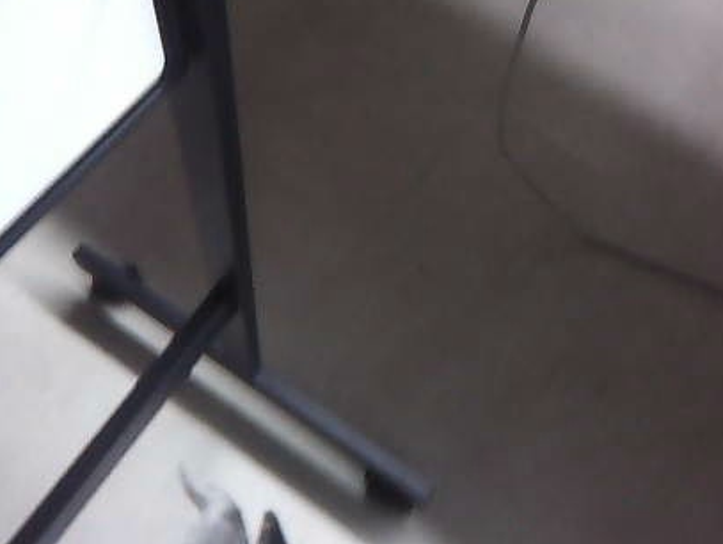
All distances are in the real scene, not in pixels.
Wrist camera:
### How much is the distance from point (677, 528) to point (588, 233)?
approx. 39.0 cm

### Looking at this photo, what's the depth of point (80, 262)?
approx. 102.7 cm

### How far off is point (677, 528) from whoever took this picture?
approx. 98.0 cm

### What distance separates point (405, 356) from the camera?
approx. 105.0 cm

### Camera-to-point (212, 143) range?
approx. 50.8 cm

